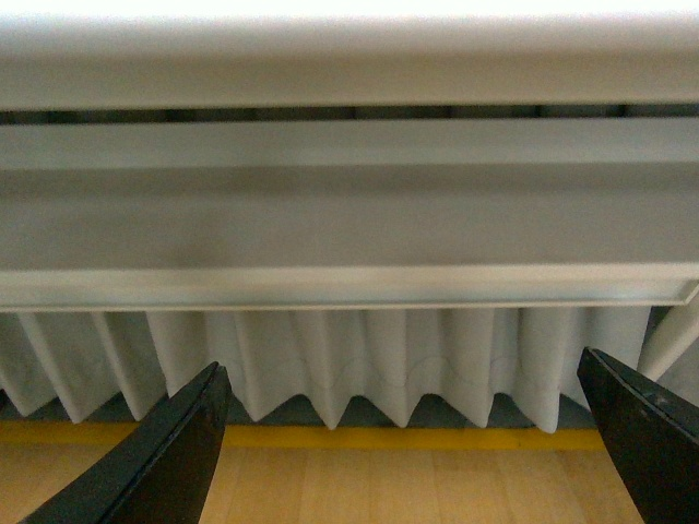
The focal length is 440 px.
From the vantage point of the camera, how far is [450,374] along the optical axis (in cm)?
79.4

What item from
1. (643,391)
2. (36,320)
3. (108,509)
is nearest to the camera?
(108,509)

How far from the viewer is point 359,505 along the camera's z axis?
72.3 centimetres

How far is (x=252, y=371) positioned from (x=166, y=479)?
72.3 centimetres

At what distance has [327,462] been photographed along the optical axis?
78.0 centimetres

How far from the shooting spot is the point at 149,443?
0.241ft

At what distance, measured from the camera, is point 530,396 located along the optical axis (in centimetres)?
77.6

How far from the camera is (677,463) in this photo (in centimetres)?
7.2

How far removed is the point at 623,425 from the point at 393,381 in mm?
707

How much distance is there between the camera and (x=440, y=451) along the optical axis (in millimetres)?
793

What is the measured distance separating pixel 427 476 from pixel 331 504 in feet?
0.57

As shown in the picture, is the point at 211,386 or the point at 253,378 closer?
the point at 211,386

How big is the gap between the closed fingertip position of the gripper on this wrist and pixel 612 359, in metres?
0.05

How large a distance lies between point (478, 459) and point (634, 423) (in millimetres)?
788

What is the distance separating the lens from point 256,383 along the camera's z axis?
774mm

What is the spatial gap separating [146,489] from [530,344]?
2.505 ft

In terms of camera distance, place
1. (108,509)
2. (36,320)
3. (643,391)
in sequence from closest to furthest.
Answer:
(108,509), (643,391), (36,320)

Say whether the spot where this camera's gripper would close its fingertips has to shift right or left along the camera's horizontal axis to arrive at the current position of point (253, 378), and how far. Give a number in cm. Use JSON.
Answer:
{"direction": "left", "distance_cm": 17.8}

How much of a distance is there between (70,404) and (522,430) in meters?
0.84

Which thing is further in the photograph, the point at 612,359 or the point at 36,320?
the point at 36,320

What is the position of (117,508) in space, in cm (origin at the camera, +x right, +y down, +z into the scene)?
(-3.2, 3.4, 6.0)

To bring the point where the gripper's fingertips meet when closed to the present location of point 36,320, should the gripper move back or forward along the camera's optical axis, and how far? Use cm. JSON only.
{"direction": "forward", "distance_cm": 63.7}

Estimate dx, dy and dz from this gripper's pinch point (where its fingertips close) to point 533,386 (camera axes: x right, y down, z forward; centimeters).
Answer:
(31.5, 18.8, 66.1)

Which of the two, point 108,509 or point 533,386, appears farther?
point 533,386

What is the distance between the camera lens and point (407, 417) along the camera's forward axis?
81.1 cm

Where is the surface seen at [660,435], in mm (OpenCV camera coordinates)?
(54, 29, 75)

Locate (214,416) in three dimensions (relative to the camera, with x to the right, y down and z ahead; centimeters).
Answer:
(-2.9, 3.2, 9.2)
